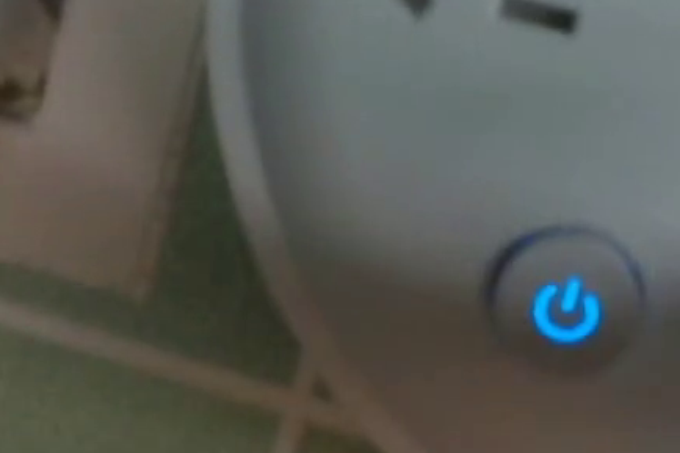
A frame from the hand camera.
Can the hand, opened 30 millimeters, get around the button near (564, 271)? Yes.
